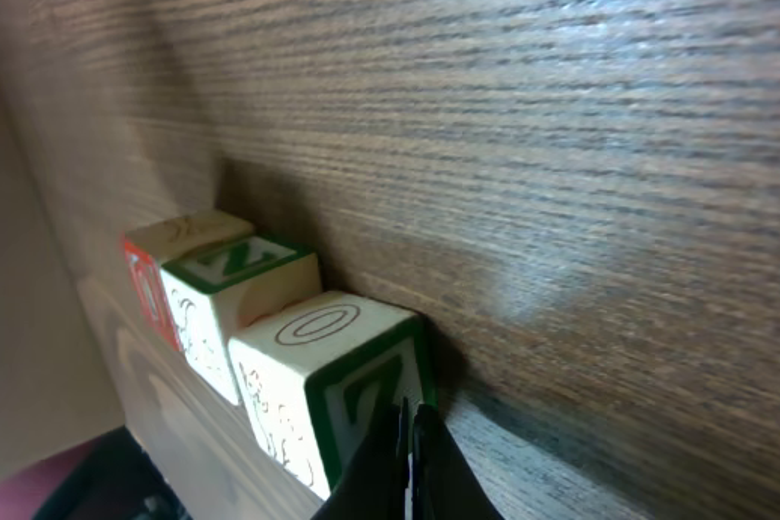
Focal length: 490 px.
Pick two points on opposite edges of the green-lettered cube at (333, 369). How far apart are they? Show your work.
Physical span ≈ 4.4 cm
Edge pixels: (256, 438), (401, 309)
Span in pixels = √((401 - 256)² + (438 - 309)²) = 194 px
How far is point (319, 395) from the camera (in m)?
0.087
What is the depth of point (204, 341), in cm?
11.7
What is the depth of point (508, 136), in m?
0.073
